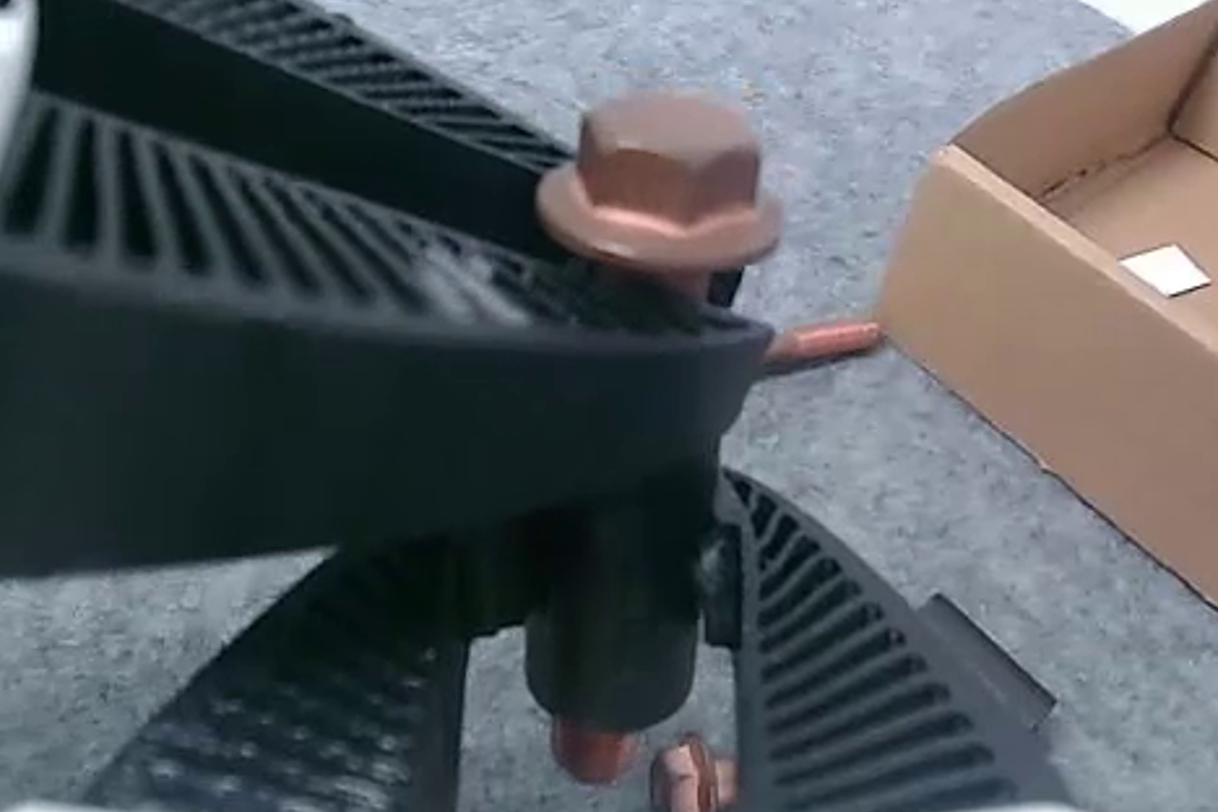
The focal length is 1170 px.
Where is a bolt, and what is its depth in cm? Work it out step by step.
Position in the image: (690, 779)
Edges: (654, 758), (722, 811)
Apparent size = sqrt((722 - 654)^2 + (811 - 758)^2) = 86 px
True size ≈ 1.7 cm
Depth = focal length * true size / apparent size = 1170 * 1.7 / 86 = 23.1 cm
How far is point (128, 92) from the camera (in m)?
0.10
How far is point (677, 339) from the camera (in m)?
0.10
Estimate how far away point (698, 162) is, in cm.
10.2
